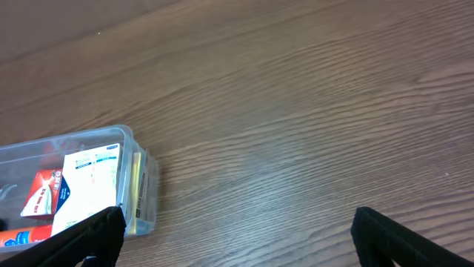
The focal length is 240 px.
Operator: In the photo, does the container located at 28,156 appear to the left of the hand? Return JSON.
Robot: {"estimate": true}
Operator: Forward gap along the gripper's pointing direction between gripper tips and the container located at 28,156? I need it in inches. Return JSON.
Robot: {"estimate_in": 9.0}
